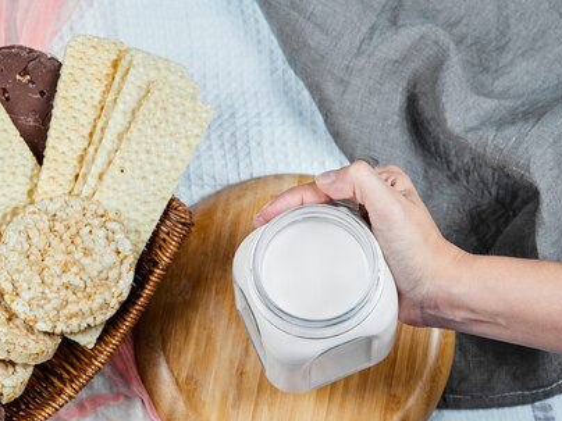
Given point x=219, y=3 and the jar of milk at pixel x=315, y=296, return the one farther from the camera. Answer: point x=219, y=3
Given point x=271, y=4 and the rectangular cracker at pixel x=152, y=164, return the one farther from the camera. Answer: point x=271, y=4
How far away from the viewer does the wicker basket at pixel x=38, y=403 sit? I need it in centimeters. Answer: 96.4
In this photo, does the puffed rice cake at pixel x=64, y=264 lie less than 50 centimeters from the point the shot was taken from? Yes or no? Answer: no
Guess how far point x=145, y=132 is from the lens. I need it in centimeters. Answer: 94.5
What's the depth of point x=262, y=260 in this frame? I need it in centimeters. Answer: 86.5
